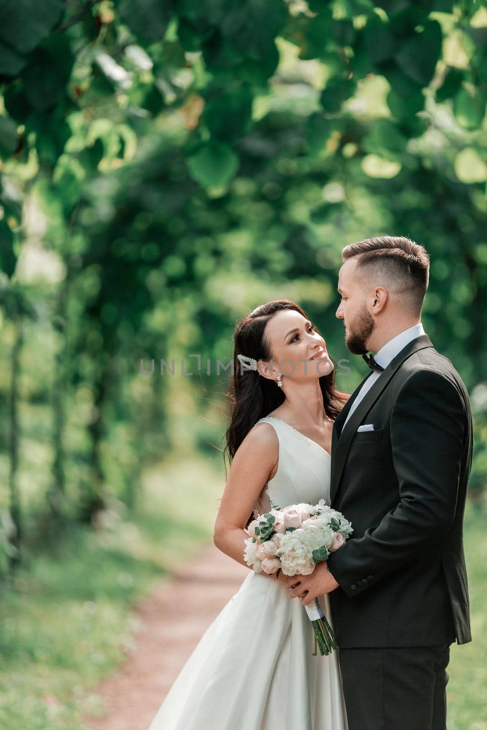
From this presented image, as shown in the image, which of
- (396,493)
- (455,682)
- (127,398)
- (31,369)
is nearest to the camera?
(396,493)

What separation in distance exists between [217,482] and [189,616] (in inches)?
1231

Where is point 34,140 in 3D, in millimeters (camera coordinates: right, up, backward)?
(-944, 1011, -7332)

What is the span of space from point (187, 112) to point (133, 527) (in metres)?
16.0

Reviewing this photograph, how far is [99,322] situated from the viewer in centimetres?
1955

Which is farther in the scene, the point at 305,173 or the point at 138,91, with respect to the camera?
the point at 305,173

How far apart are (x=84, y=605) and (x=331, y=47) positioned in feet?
29.7

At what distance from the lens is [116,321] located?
60.7 ft

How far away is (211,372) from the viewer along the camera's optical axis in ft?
112

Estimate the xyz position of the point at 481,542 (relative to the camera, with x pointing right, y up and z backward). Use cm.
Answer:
(312, -232, -2128)

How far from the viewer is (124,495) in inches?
1007

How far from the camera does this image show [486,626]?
1381 cm

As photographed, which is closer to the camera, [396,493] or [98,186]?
[396,493]

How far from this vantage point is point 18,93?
6.50 metres

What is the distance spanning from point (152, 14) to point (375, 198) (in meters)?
11.5

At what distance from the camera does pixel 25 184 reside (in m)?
15.2

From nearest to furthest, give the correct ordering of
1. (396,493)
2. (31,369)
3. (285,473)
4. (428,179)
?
(396,493) → (285,473) → (428,179) → (31,369)

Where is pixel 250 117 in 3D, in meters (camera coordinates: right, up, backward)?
(0.03, 1.18, -7.74)

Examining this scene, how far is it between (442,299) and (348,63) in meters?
11.9

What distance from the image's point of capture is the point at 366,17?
672 cm

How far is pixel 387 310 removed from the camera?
589cm

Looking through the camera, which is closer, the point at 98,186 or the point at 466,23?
the point at 466,23

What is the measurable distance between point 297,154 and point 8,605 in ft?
15.5
